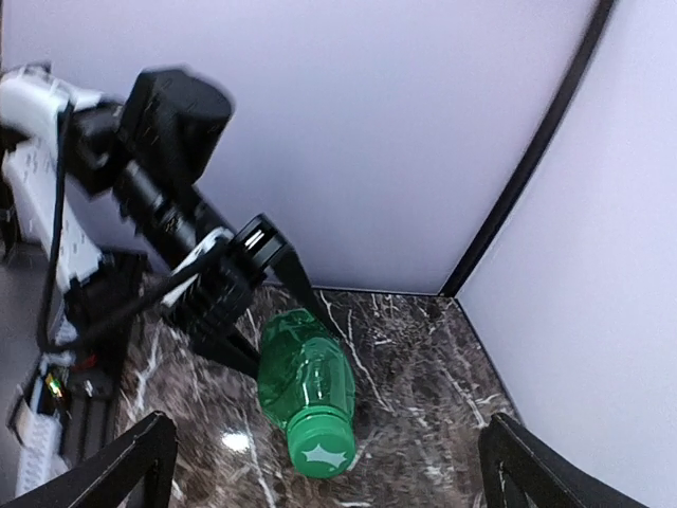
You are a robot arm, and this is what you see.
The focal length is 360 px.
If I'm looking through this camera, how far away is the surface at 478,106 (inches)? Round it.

23 inches

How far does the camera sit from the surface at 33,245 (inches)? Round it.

22 inches

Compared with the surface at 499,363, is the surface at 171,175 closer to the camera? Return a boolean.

true

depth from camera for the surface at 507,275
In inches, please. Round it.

29 inches

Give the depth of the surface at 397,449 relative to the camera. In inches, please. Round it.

20 inches

